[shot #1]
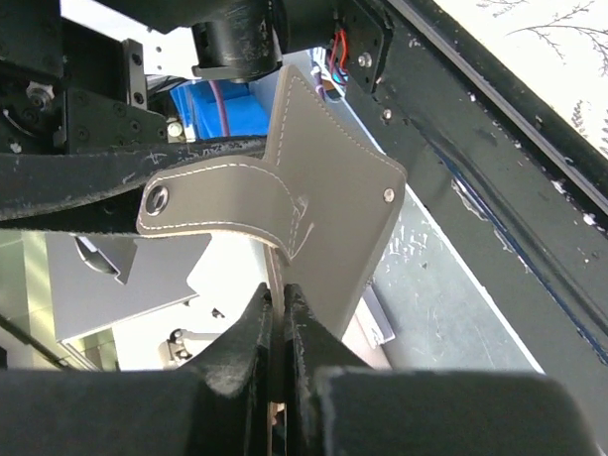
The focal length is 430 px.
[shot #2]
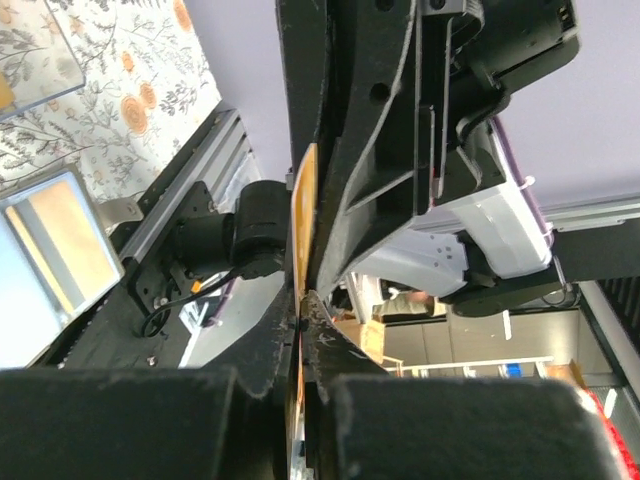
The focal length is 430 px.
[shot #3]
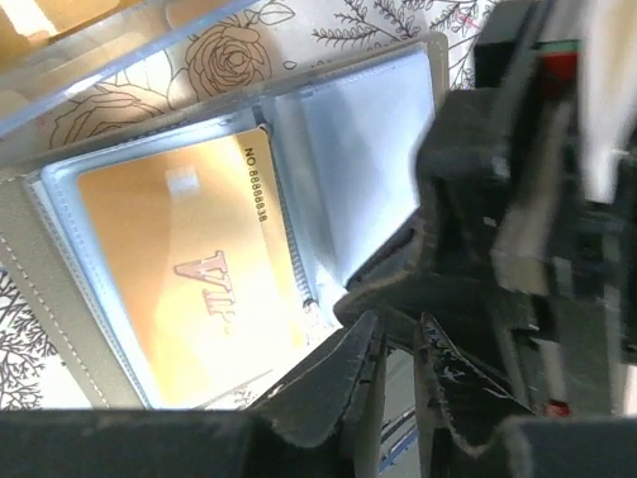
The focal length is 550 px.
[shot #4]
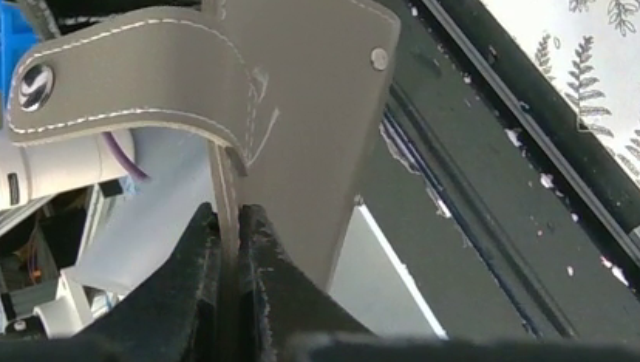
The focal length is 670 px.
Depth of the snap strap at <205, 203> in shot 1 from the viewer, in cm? Around 11.8 centimeters
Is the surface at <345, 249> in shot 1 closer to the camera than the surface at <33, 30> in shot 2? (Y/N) Y
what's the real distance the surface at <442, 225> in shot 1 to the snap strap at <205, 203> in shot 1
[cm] Around 31.2 centimeters
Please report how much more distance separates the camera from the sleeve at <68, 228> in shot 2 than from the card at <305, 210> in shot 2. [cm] Around 17.2 centimeters
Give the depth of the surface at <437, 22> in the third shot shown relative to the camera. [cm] Around 20.7 centimeters
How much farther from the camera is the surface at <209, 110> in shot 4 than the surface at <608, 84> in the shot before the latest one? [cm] 4.2 centimeters
